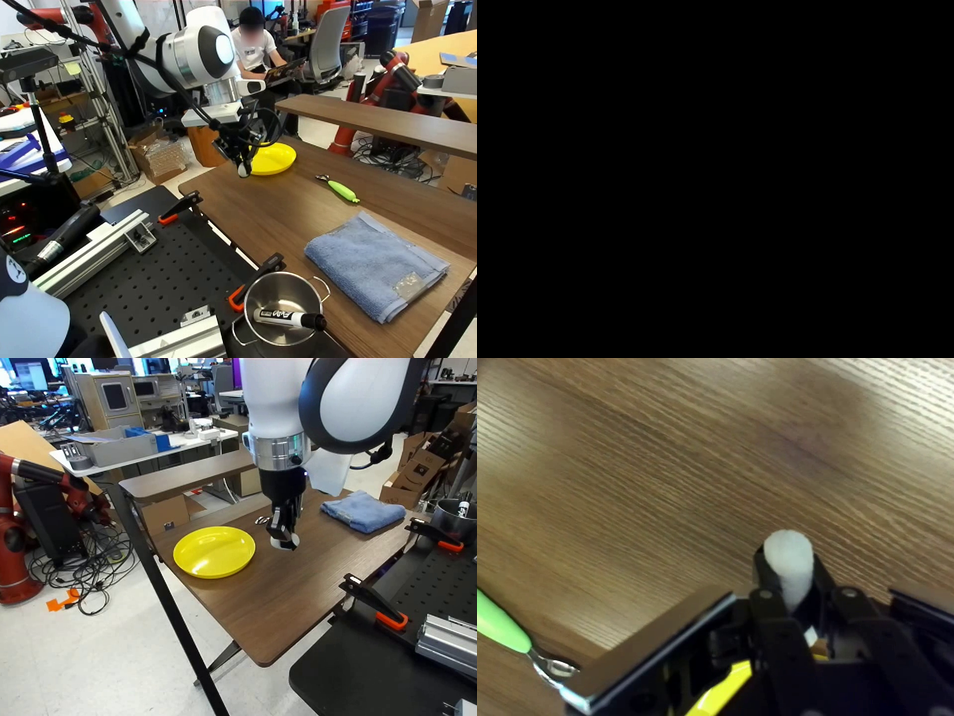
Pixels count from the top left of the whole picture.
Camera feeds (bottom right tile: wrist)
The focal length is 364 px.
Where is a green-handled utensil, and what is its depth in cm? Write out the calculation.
Pixel: (486, 616)
Edges: (487, 636), (506, 613)
Size in the image = sqrt((506 - 487)**2 + (636 - 613)**2) = 30 px
Real size ~ 2.1 cm
Distance = focal length * real size / size in the image = 364 * 2.1 / 30 = 25.5 cm
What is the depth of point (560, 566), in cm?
26.1
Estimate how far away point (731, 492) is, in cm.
22.7
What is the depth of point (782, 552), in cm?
15.0
